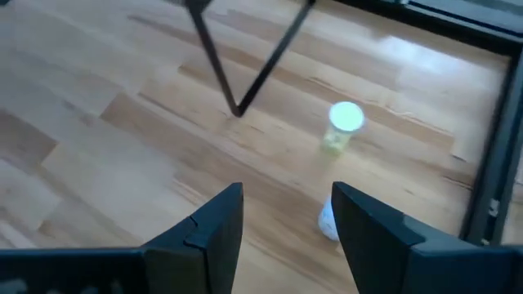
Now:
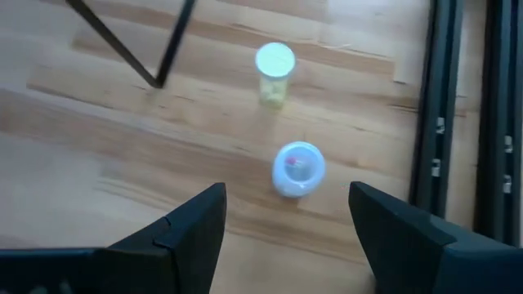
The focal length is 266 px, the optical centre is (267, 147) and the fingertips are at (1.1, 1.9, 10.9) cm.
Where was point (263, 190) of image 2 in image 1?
[308, 226]
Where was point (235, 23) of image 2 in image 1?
[313, 76]
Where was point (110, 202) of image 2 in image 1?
[175, 202]
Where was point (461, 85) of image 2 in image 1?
[521, 172]
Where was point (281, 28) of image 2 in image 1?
[352, 88]
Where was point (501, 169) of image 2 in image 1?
out of view
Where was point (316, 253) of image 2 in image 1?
out of view
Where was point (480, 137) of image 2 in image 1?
out of view
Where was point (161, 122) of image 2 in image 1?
[233, 144]
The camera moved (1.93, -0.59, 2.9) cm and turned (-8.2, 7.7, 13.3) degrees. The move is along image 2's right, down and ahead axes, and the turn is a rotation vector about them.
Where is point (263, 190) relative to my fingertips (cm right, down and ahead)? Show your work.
Same point in image 1: (308, 226)
Lens distortion: small
Without the rotation = (308, 226) rotated by (8.2, -7.7, -13.3) degrees = (284, 179)
Parallax in x = 284 - 263 = 21 px
Pixels from centre = 284 - 267 = 17 px
Depth = (focal length * move right - pixels from centre * move ahead) / parallax = (266 * 1.93 - 17 * 2.9) / 21 = (513.38 - 49.3) / 21 = 464.08 / 21 = 22.1 cm
Right of the camera = (x - centre x) * depth / focal length = (263 - 267) * 22.1 / 266 = -0.3 cm
Down from the camera = (y - centre y) * depth / focal length = (190 - 147) * 22.1 / 266 = 3.6 cm
Offset = (right, down, depth) - fingertips = (-0.3, 3.6, 22.1) - (1.1, 1.9, 10.9) = (-1.4, 1.7, 11.2) cm
Would closing now pinch that exact spot? no
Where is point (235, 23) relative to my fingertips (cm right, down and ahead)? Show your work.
Same point in image 1: (313, 76)
Lens distortion: small
Without the rotation = (313, 76) rotated by (8.2, -7.7, -13.3) degrees = (256, 30)
Parallax in x = 256 - 235 = 21 px
Pixels from centre = 256 - 267 = -11 px
Depth = (focal length * move right - pixels from centre * move ahead) / parallax = (266 * 1.93 - (-11) * 2.9) / 21 = (513.38 - (-31.9)) / 21 = 545.28 / 21 = 26.0 cm
Right of the camera ~ -3.1 cm
Down from the camera ~ -12.3 cm
Offset = (right, down, depth) - fingertips = (-3.1, -12.3, 26.0) - (1.1, 1.9, 10.9) = (-4.2, -14.2, 15.1) cm
Would closing now pinch that exact spot? no
